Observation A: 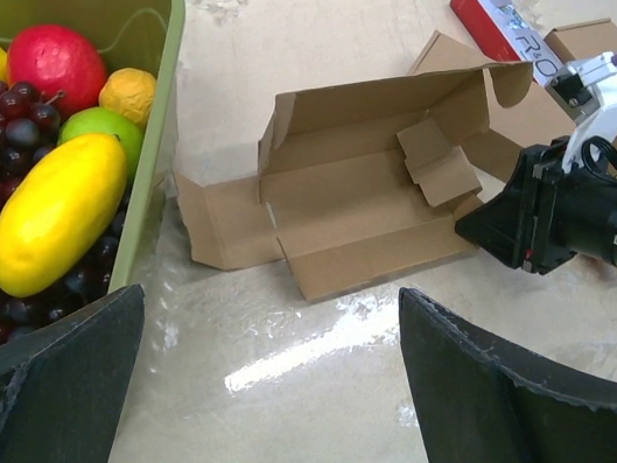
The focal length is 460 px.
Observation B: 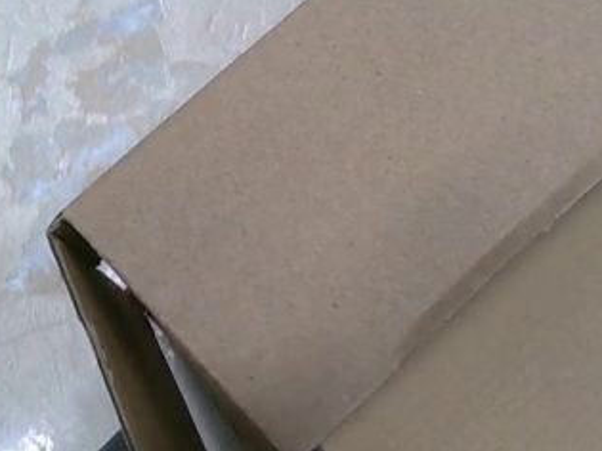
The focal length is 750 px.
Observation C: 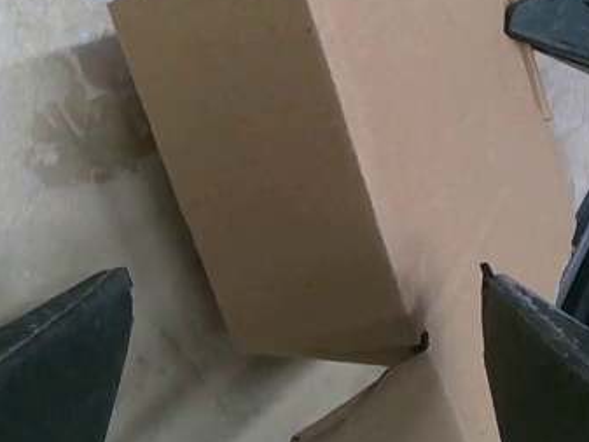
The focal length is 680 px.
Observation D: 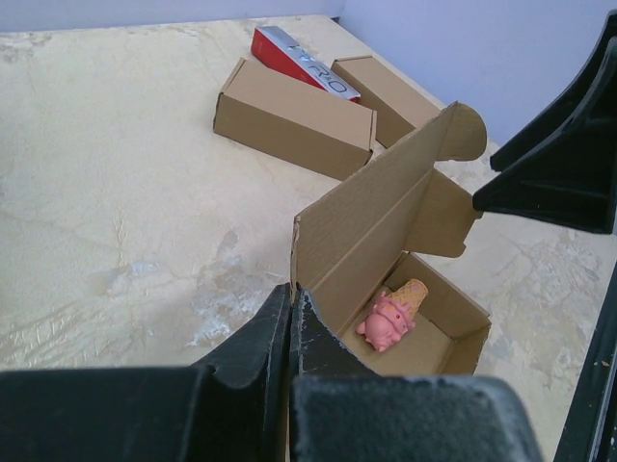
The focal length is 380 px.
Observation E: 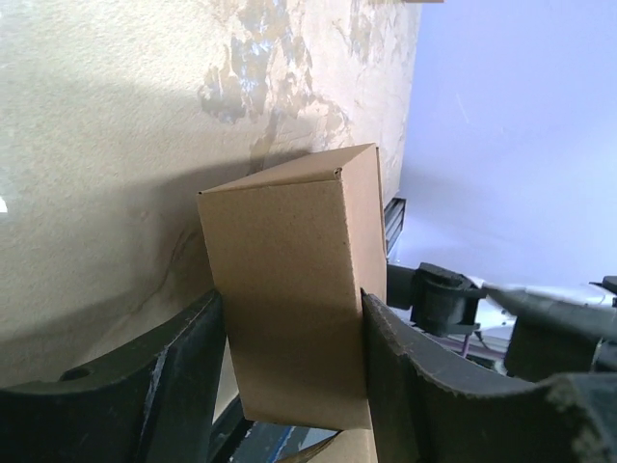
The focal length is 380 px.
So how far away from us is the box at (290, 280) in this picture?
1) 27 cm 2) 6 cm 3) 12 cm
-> 3) 12 cm
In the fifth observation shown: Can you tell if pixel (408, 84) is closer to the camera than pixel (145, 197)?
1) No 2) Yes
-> 1) No
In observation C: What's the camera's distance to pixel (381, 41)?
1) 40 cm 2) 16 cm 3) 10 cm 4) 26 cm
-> 2) 16 cm
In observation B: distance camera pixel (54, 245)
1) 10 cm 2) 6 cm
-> 1) 10 cm
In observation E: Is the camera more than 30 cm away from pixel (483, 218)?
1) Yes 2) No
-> 1) Yes
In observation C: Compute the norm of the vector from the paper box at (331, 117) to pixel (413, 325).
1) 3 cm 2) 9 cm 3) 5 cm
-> 3) 5 cm
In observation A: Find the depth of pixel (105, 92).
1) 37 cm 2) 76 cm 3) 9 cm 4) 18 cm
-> 1) 37 cm
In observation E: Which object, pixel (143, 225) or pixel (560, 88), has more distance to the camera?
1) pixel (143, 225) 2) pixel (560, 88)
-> 2) pixel (560, 88)
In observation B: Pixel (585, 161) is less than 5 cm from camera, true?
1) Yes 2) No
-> 2) No
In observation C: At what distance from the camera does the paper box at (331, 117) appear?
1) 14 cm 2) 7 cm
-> 1) 14 cm
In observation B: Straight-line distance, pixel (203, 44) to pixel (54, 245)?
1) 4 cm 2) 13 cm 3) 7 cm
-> 2) 13 cm
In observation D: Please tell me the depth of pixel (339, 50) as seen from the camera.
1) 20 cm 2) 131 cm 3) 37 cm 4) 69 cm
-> 4) 69 cm
